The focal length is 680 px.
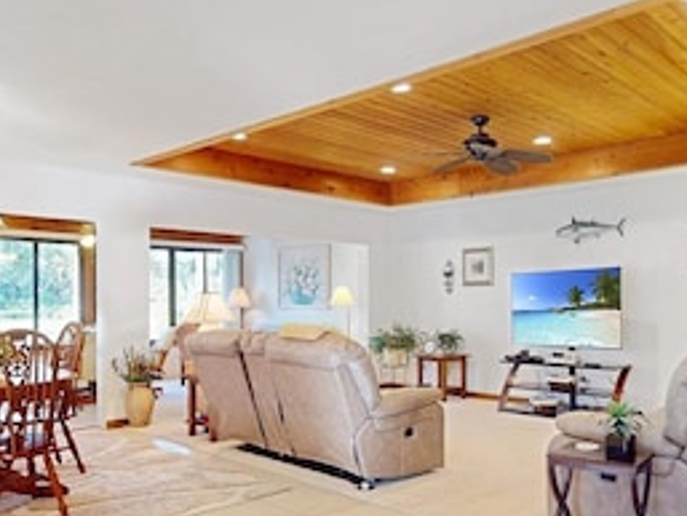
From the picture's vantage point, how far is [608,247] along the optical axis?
675 centimetres

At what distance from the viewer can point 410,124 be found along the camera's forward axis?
569cm

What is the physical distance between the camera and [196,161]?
265 inches

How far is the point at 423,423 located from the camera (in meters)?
4.40

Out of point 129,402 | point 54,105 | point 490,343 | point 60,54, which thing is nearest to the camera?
point 60,54

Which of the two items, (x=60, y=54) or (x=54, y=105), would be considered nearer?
(x=60, y=54)

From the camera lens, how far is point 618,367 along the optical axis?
6501 mm

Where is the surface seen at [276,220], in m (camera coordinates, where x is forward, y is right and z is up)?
(7.78, -0.69, 0.39)

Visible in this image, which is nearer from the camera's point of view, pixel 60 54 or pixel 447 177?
pixel 60 54

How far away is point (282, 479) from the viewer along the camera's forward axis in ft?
14.7

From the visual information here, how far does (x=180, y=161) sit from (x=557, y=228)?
13.0 ft

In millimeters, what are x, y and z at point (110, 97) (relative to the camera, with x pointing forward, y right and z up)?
(4304, -1348, 939)

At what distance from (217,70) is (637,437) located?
2.85m

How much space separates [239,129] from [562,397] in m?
4.19

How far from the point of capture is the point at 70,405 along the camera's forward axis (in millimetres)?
4375

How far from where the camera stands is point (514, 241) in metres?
7.66

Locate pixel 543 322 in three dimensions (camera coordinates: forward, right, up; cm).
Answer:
(717, 223, -72)

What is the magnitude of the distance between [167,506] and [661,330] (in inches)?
187

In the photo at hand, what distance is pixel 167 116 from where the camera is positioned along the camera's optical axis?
4.71m

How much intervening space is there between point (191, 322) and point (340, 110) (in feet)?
14.4

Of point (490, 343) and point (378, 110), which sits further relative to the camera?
point (490, 343)

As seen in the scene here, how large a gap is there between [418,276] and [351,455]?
4.77m

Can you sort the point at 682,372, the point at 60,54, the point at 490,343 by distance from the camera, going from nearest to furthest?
the point at 682,372 < the point at 60,54 < the point at 490,343
